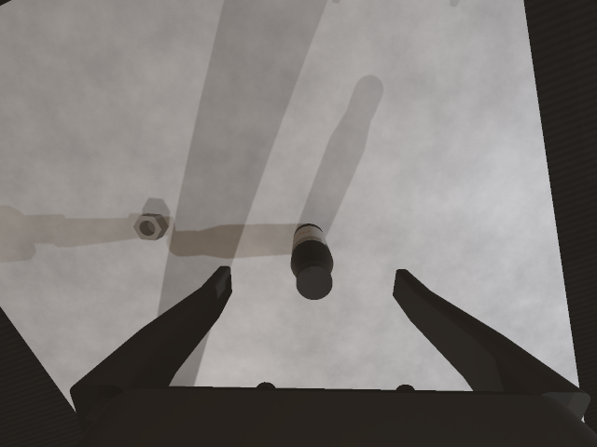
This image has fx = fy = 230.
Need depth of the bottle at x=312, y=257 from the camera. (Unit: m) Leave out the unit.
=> 0.20
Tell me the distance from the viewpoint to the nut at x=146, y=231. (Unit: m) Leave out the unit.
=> 0.31
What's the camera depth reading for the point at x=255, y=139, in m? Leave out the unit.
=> 0.29
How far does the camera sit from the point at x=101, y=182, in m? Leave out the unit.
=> 0.30
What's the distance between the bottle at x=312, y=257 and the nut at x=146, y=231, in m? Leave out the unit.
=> 0.24
